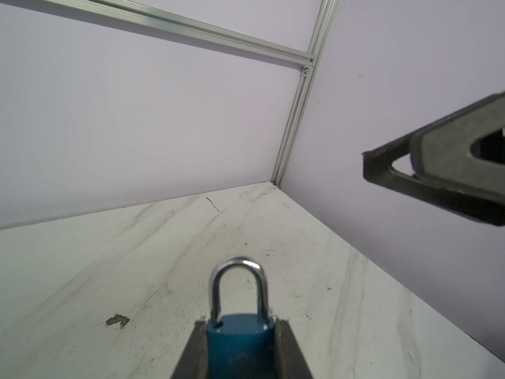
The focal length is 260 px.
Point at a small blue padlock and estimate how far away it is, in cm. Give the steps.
Pixel: (240, 336)
Edges: (207, 326), (274, 326)
Size in pixels = 274 - 207 = 67 px
Physical size ~ 2.4 cm
Distance = focal length * physical size / size in pixels = 260 * 2.4 / 67 = 9.3 cm
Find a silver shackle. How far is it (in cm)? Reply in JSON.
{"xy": [243, 262], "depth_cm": 10.4}
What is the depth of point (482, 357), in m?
0.491
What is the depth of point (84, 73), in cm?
47.0
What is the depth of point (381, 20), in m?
0.629
